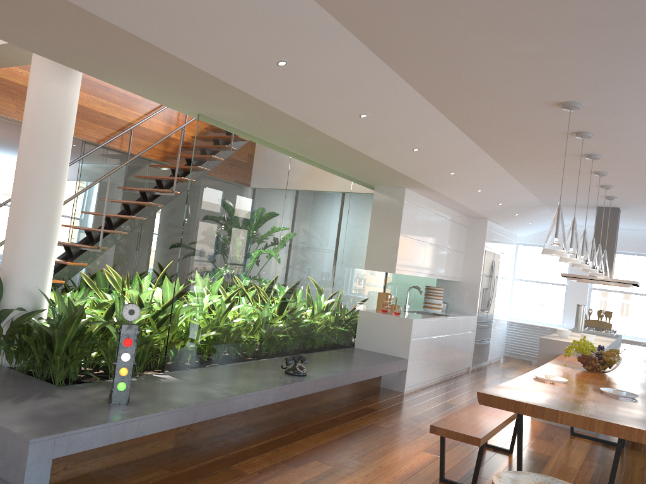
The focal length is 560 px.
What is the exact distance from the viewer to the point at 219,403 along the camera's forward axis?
3.50m

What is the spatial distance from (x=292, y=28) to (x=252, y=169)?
75.3 inches

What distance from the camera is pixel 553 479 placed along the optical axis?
2.71 m

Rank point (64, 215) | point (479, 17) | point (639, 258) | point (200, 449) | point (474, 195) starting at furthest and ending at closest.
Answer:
point (639, 258), point (64, 215), point (474, 195), point (200, 449), point (479, 17)

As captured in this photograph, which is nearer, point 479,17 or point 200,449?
point 479,17

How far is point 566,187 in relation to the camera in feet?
21.3

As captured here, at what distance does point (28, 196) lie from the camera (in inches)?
149

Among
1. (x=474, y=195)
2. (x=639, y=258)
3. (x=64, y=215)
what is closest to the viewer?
(x=474, y=195)

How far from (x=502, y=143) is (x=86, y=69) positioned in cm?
333

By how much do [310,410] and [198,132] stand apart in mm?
2558

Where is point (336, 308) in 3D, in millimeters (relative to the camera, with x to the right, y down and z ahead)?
(147, 721, 6064)

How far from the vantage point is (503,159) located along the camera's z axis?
5472mm

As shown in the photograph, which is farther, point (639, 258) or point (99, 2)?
point (639, 258)

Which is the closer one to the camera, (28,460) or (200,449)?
(28,460)

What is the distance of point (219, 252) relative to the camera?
14.4ft

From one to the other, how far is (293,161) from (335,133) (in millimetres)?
974

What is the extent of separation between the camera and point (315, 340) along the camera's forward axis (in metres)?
5.75

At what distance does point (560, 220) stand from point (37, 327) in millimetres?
3376

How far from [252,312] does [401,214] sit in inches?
92.1

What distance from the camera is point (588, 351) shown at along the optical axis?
14.9 ft

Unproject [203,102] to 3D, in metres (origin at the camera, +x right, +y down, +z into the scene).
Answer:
(-0.80, -0.94, 3.76)

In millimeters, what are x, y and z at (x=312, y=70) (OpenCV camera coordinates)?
(-61, -1005, 3271)

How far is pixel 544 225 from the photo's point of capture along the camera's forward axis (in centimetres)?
968
